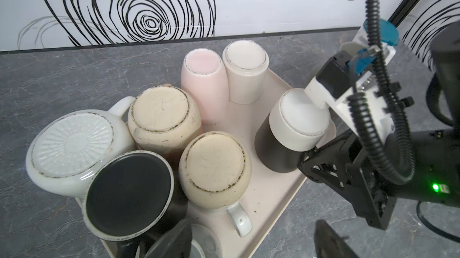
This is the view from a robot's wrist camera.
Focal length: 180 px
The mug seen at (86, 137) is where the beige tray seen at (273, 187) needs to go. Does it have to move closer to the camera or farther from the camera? closer
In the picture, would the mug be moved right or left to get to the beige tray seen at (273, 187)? right
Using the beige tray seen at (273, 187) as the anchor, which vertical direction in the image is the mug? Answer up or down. up
